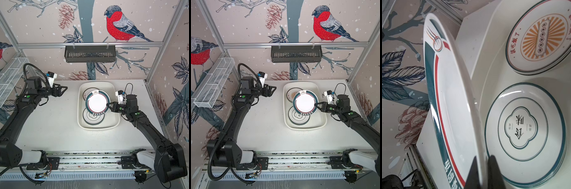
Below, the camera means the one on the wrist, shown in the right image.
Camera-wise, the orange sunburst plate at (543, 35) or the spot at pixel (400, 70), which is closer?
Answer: Going with the orange sunburst plate at (543, 35).
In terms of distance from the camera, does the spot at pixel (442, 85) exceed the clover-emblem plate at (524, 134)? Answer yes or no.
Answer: no
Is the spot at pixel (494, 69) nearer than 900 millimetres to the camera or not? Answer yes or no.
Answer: yes
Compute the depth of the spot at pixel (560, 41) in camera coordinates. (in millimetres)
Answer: It's 261 millimetres away.
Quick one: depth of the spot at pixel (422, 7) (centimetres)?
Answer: The depth is 71.8 centimetres.
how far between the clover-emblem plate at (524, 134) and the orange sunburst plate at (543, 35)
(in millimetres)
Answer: Approximately 211 millimetres.
